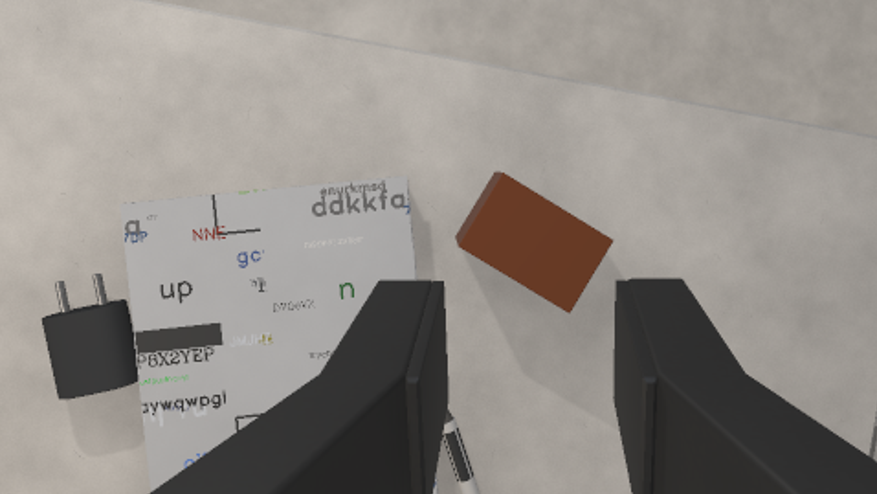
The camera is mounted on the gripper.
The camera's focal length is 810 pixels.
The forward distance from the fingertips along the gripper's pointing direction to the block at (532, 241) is 26.2 centimetres.
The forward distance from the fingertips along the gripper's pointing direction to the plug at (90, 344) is 25.2 centimetres.
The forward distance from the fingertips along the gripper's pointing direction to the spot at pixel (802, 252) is 32.9 centimetres.
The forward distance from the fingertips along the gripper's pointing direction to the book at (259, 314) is 26.8 centimetres.
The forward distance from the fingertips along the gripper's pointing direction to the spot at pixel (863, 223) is 33.7 centimetres.
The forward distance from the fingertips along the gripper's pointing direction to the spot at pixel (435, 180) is 31.6 centimetres.
